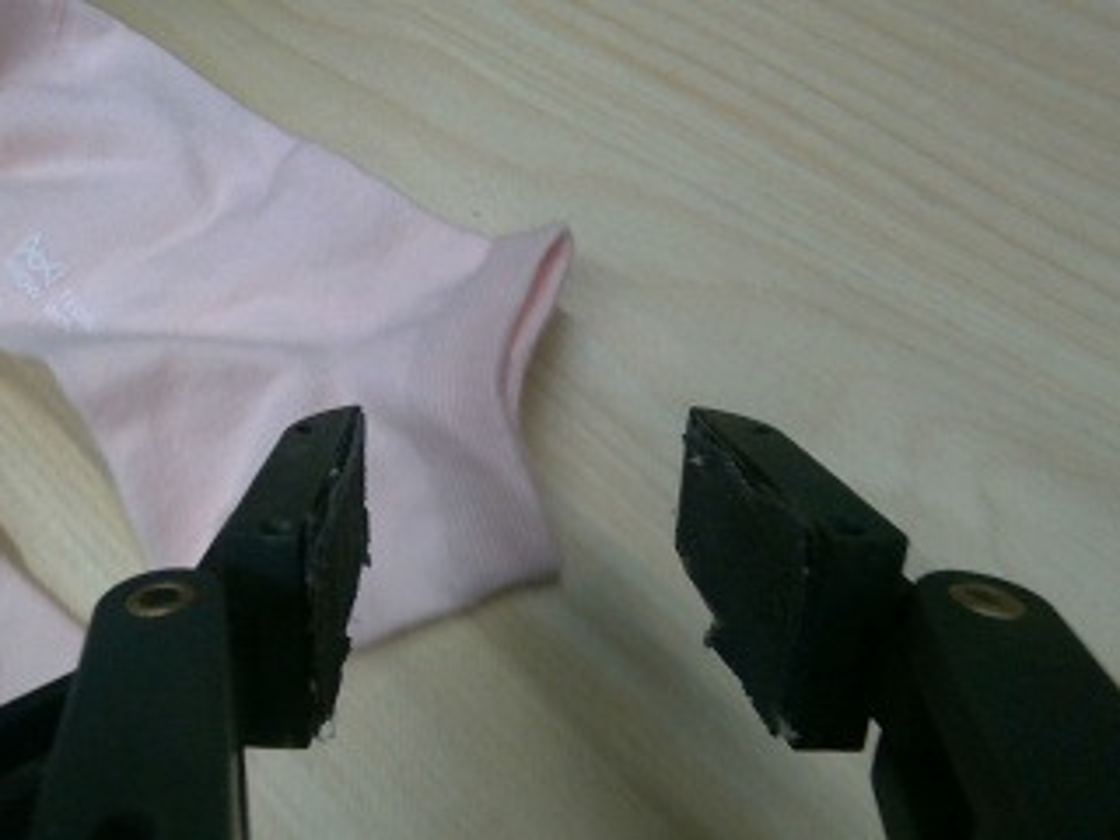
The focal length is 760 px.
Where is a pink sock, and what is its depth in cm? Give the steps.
Position in the image: (152, 243)
Opposite edges: (112, 475), (277, 130)
Apparent size = √((277 − 112)² + (475 − 130)²) = 382 px
True size ≈ 8.5 cm
Depth = focal length × true size ÷ apparent size = 760 × 8.5 ÷ 382 = 16.9 cm
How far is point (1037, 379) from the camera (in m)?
0.13
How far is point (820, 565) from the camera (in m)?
0.07
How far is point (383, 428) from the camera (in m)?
0.15
